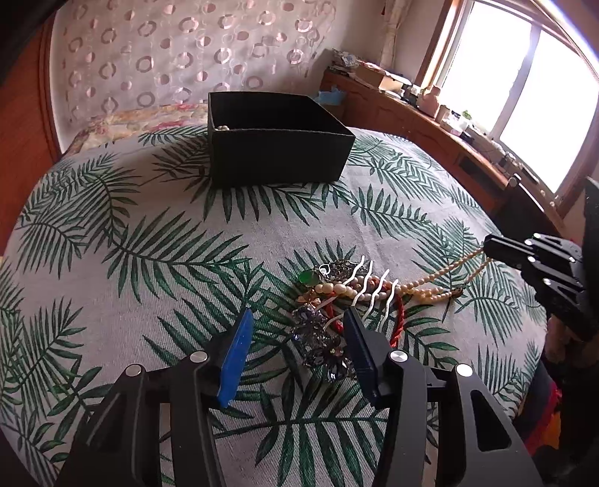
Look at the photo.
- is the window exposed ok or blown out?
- It's blown out, the panes are almost pure white.
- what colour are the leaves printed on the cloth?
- The printed leaves are dark green.
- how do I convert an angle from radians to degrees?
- Multiply the radians by 180 and divide by pi.
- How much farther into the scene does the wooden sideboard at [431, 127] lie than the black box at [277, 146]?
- I'd say 892 millimetres.
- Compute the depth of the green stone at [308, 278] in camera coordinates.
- Approximately 146 millimetres.
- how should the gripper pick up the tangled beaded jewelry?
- gently, lift slowly without yanking
